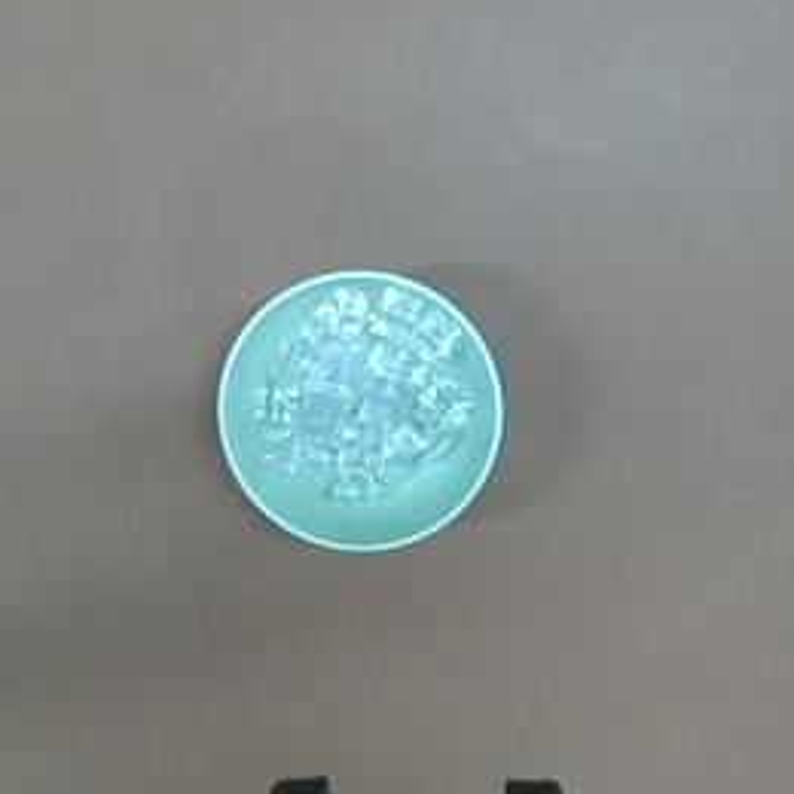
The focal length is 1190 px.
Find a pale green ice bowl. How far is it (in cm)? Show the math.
Position in the image: (364, 410)
Edge pixels: (218, 412), (502, 412)
Size in the image = 502 - 218 = 284 px
Physical size ≈ 13.6 cm
Distance from the camera = focal length × physical size / size in the image = 1190 × 13.6 / 284 = 57.0 cm
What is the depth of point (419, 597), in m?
0.626
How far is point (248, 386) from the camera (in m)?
0.572
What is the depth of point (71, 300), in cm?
59.6
